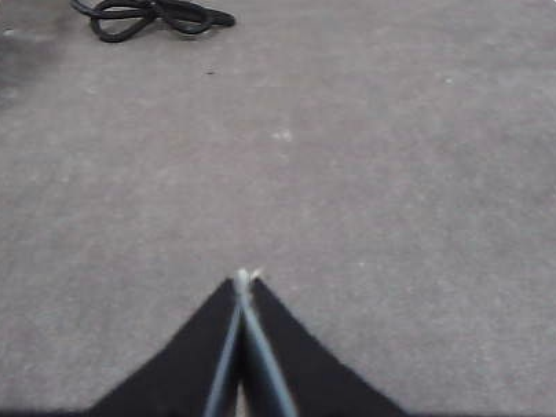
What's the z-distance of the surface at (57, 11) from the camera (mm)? 573mm
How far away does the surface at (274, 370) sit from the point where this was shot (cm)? 9.0cm
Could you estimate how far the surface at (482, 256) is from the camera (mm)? 327mm
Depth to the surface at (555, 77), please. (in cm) 50.6cm
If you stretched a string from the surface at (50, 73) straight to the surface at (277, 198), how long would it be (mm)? 229mm
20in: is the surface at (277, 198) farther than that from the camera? no
